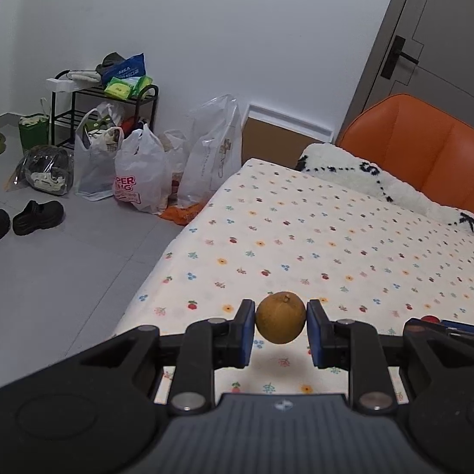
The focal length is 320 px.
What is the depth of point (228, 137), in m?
1.446
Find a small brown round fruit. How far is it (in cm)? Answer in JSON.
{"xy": [280, 317], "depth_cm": 14.2}
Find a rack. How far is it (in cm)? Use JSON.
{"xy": [74, 115], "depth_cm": 158.6}
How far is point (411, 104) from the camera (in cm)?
76.9
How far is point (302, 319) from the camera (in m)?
0.146
